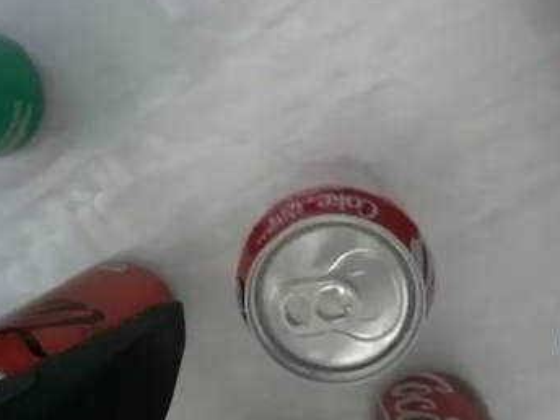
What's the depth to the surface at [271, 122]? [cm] 27.2 cm
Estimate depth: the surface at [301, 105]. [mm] 268 mm
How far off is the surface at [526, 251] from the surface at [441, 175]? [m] 0.060 m
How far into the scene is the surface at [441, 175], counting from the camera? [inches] 10.4 in
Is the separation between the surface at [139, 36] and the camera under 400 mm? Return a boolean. true
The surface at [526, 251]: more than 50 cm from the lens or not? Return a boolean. false
